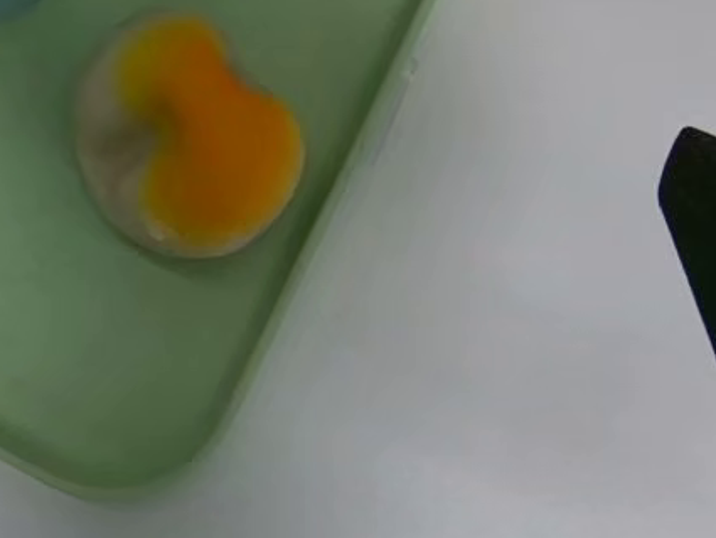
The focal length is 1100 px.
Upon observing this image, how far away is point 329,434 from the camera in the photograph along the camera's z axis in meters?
0.286

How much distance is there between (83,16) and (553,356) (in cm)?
15.3

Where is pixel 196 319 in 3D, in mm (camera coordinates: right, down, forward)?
(-43, 13, 285)

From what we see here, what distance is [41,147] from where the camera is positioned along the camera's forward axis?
0.936 ft

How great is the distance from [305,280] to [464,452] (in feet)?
0.192

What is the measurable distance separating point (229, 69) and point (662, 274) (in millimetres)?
124

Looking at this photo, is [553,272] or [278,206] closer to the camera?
[278,206]

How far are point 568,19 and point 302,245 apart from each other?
9.2 centimetres

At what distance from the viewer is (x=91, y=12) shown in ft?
0.950

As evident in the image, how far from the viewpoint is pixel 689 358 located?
29.5 cm

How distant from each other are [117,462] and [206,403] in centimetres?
2.8

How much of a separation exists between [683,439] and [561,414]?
0.029m

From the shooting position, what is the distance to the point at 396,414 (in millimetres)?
288

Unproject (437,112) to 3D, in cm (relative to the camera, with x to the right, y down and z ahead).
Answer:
(2.0, -4.2, 29.6)

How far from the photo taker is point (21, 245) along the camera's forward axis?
0.928ft

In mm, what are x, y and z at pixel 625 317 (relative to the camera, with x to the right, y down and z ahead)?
(65, 12, 294)

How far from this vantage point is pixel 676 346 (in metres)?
0.295

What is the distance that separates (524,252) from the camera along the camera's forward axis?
0.294m

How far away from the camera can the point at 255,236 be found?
265mm

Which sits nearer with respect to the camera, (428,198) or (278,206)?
(278,206)
